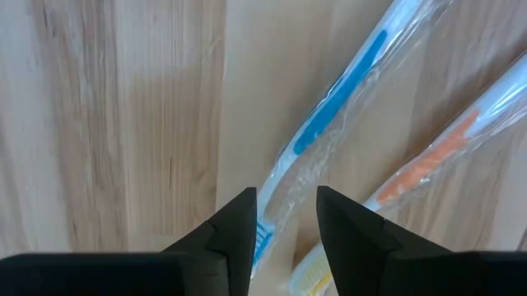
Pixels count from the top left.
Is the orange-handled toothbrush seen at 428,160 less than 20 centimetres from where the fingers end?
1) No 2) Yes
2)
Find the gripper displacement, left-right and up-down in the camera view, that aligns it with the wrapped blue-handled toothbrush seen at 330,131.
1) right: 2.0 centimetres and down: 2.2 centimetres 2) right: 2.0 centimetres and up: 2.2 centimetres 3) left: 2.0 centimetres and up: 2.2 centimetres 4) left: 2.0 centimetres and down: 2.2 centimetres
2)
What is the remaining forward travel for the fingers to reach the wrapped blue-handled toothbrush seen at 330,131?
2.3 centimetres
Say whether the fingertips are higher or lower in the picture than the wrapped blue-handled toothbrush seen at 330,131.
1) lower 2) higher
1)
